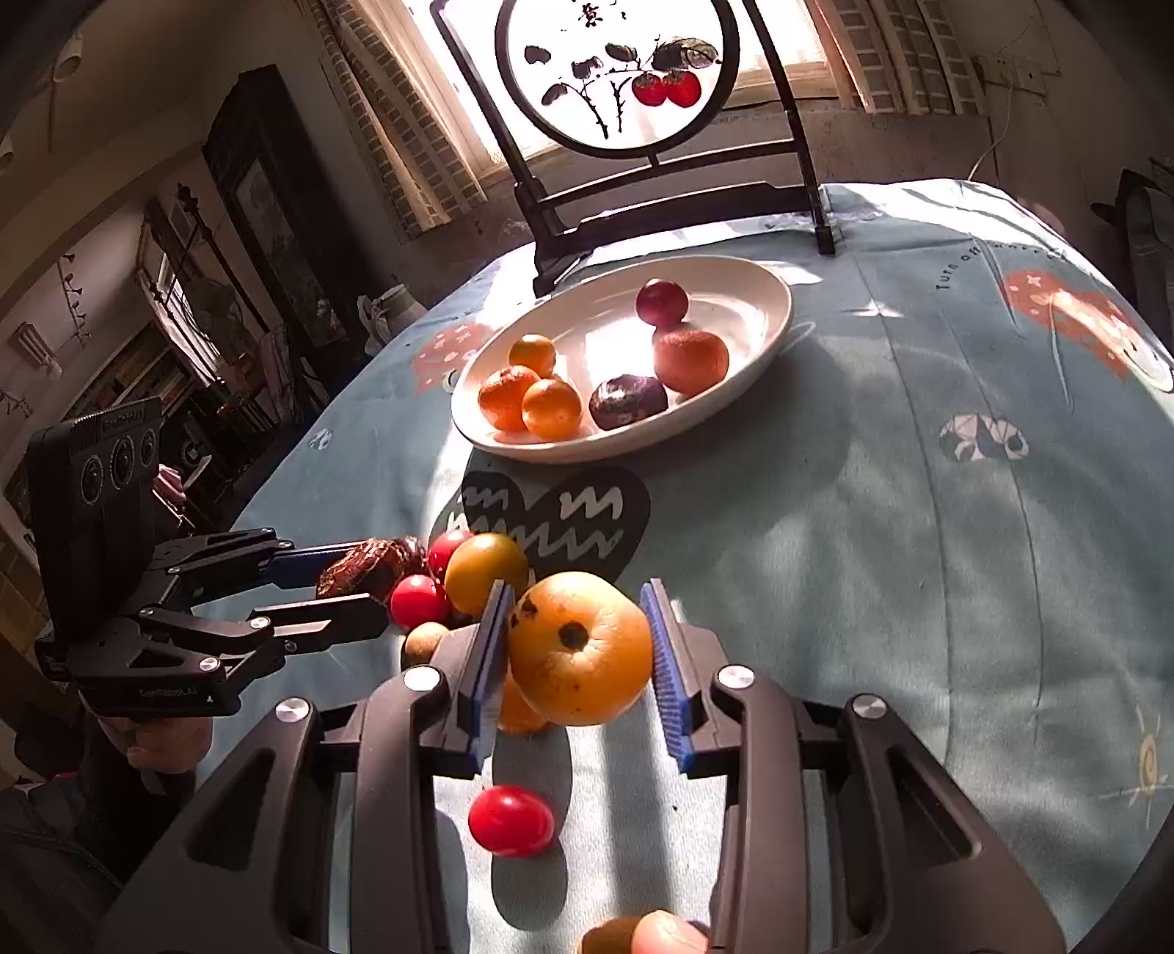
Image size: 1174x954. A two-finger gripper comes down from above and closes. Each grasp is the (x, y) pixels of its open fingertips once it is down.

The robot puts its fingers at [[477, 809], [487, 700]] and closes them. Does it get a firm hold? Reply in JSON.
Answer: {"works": false, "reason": "finger_hits_object"}

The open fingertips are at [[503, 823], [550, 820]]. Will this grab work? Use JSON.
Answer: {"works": false, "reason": "too_narrow"}

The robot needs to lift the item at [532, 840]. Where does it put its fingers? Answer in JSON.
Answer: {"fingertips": [[518, 884], [533, 766]]}

